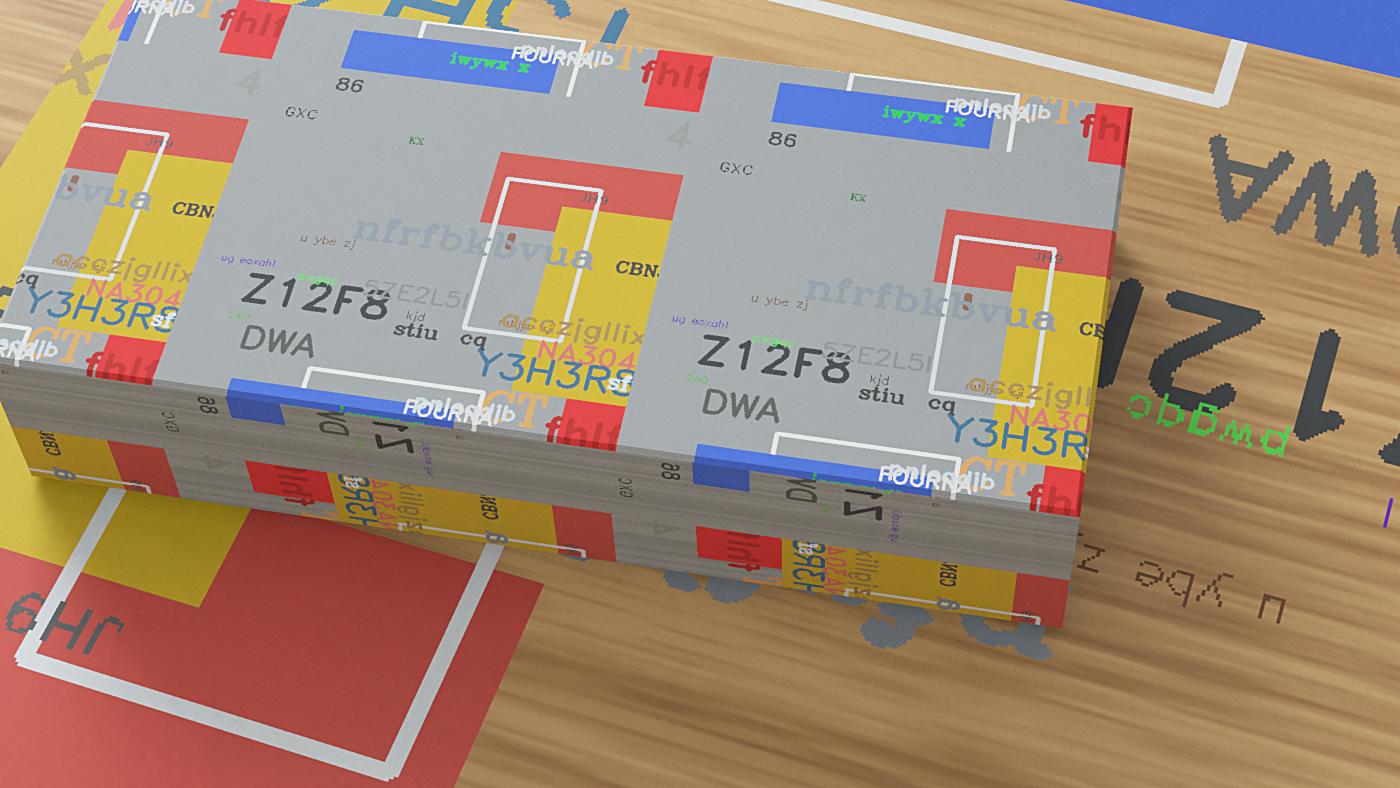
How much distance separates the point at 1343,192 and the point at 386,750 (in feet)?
0.663

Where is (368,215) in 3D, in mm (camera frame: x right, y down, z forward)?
(-56, -30, 452)

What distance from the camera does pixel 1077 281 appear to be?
440 mm

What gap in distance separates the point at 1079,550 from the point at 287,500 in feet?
0.438

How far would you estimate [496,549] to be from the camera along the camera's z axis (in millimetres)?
456

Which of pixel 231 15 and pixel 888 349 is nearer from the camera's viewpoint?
pixel 888 349

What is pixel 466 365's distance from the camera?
0.434 metres

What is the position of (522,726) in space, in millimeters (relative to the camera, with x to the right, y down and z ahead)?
(-29, 54, 436)

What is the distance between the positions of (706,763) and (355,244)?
4.08 inches

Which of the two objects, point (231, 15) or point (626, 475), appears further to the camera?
point (231, 15)

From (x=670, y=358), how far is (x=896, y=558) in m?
0.049

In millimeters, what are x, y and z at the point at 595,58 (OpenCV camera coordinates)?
(-18, -59, 471)

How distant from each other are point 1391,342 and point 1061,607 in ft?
0.280

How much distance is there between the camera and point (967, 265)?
17.42 inches

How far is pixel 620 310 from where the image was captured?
439 mm

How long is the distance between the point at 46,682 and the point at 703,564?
110 mm

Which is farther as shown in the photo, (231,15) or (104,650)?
(231,15)

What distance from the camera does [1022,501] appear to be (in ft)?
1.365

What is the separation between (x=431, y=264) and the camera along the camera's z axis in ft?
1.463

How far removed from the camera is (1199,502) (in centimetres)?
45.7

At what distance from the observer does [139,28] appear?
0.478 metres
